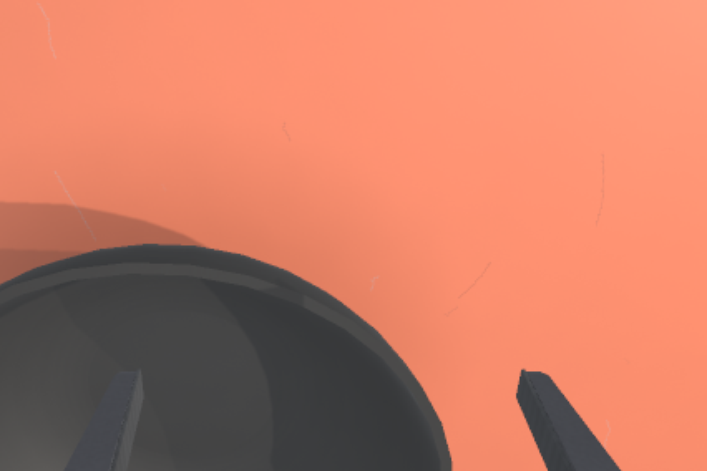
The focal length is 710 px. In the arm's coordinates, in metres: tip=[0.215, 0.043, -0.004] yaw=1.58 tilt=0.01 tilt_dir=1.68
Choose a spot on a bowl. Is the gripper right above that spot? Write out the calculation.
Bowl: at (219, 445)
Spot straight below the gripper: (304, 172)
Offset right in the image ~ -0.029 m
Offset up in the image ~ -0.105 m
Image right, in the arm's axes = (cos(yaw), sin(yaw)) = (cos(1.58), sin(1.58)) = (-0.009, 1.000)
Image up, in the arm's axes = (-sin(yaw), cos(yaw)) = (-1.000, -0.009)
Move = offset right * image right + offset up * image up = -0.029 * (-0.009, 1.000) + (-0.105) * (-1.000, -0.009) = (0.105, -0.028) m
Goal = tip + move = (0.215, 0.043) + (0.105, -0.028) = (0.320, 0.015) m
Distance to move = sqrt(0.105**2 + (-0.028)**2) = 0.109 m
Lined up (within 0.02 m)? 0.109 >= 0.02, so no
